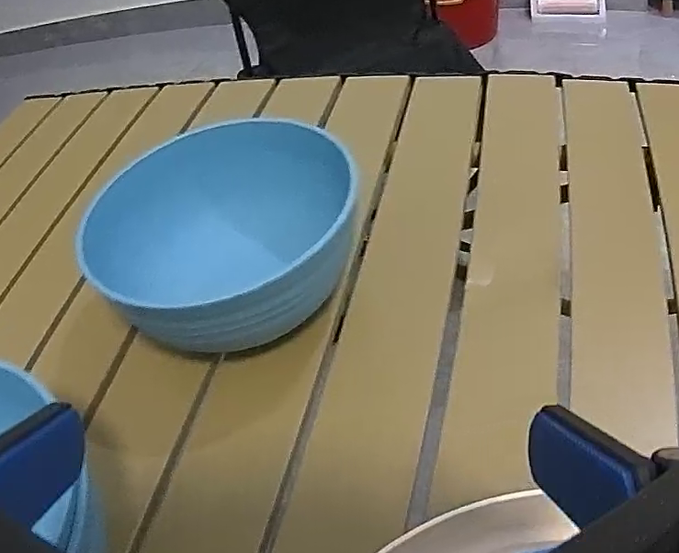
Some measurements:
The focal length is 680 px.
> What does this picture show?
It shows a gripper's view of a light blue bowl on a tan slatted table, with other tableware partly in view.
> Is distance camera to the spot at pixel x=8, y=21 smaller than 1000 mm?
no
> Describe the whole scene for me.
A light blue bowl sits tilted on a tan slatted table, with part of another blue container at the lower left and the edge of a pale round item at the bottom. Two dark gripper fingers with blue pads reach in from the lower corners. Behind the table there is a black chair, a red object and a shiny grey floor.
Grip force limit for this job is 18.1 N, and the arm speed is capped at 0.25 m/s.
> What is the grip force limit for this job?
18.1 N
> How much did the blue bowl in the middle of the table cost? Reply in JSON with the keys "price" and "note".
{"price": null, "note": "The price can't be told from the photo."}
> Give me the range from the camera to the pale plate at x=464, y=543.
243 mm
